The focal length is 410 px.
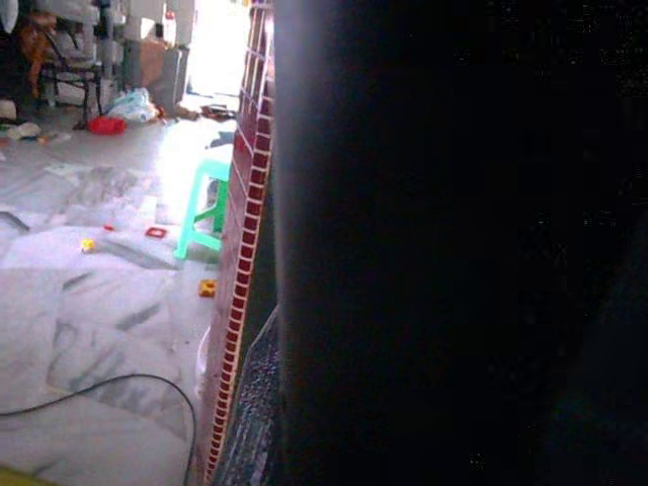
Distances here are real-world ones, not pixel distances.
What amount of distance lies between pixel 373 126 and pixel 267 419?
0.166 feet

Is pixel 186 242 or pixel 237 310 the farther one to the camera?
pixel 186 242

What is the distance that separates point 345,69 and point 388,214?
2.2 centimetres

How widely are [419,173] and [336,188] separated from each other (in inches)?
0.51

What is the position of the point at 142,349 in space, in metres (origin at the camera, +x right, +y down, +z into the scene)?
(-0.491, 0.301, 1.098)

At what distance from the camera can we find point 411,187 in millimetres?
64

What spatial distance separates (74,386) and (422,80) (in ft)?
3.77

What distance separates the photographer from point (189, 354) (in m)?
1.12

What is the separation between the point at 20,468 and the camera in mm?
805

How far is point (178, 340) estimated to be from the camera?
115.2 centimetres

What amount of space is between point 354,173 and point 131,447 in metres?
1.02

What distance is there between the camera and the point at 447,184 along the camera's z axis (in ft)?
0.21

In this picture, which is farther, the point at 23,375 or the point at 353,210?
the point at 23,375

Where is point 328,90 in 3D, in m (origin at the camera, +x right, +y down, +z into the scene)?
(0.000, -0.022, 0.061)

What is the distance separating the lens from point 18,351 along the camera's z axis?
101.8 cm

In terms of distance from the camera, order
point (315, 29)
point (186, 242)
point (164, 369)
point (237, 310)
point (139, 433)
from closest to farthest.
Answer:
point (315, 29), point (237, 310), point (139, 433), point (164, 369), point (186, 242)

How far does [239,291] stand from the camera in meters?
0.46

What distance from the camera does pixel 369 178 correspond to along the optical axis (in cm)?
6.3

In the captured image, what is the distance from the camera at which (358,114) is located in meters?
0.06

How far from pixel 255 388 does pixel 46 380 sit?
3.745ft

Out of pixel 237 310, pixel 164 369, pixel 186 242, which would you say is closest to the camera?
pixel 237 310

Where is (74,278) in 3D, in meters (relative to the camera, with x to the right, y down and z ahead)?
(-0.790, 0.132, 1.292)

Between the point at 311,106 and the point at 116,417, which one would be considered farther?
the point at 116,417
